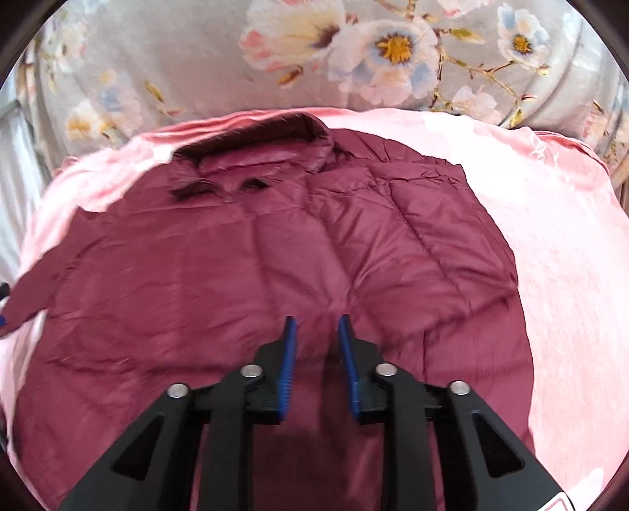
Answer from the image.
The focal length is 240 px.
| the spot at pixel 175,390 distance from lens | 6.2 centimeters. |
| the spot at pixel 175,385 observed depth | 6.4 centimeters. |
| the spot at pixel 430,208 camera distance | 17.0 centimeters. |
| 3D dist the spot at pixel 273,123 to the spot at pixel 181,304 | 23.8 centimeters. |
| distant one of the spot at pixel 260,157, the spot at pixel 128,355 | The spot at pixel 260,157. |
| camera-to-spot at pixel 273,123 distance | 26.9 centimeters. |
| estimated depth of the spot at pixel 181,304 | 16.3 centimeters. |
